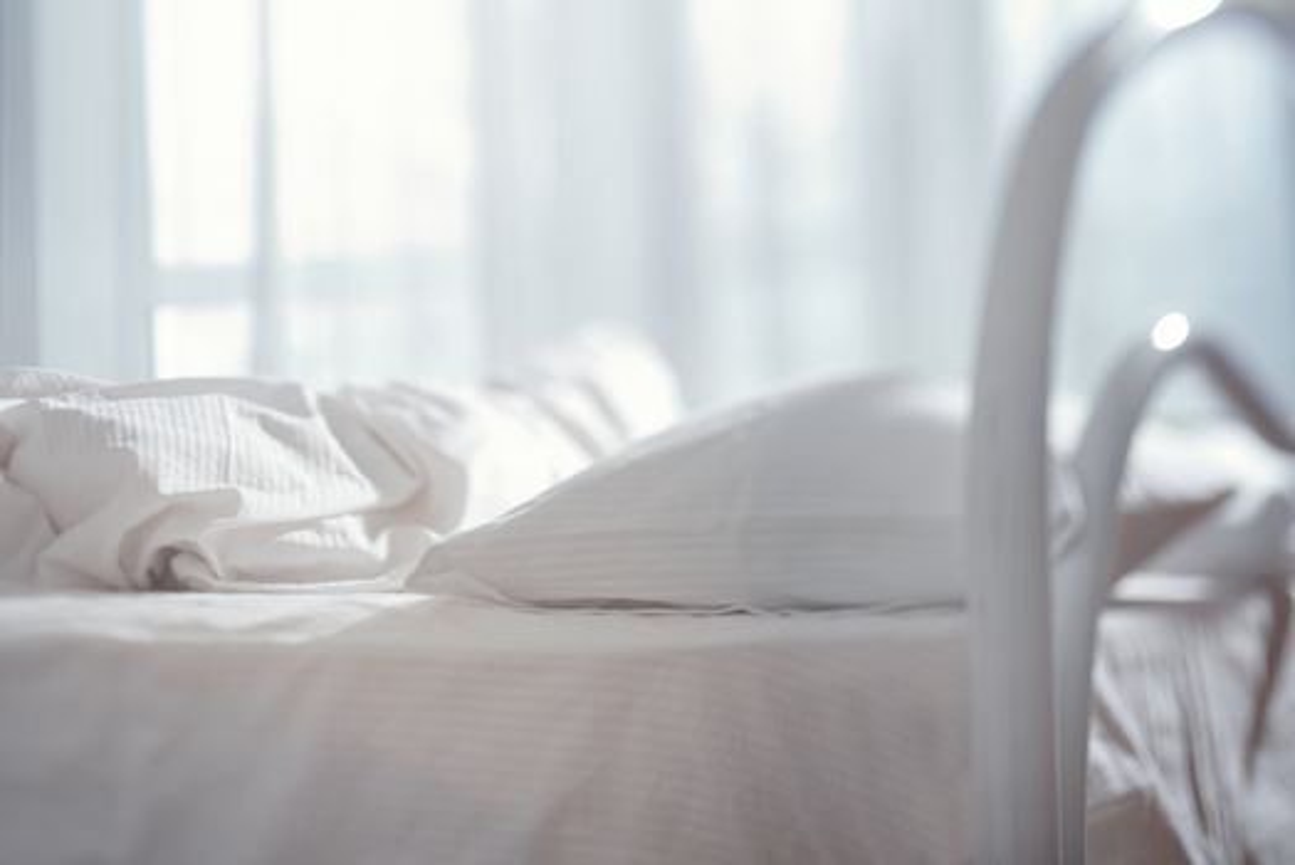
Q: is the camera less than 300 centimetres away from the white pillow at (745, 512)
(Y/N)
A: Y
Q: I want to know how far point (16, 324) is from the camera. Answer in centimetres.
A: 167.5
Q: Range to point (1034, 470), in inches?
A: 50.5
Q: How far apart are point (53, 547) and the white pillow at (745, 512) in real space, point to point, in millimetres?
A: 514
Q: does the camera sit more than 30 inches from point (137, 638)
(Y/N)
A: Y
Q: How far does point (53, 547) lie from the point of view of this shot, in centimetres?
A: 169.4
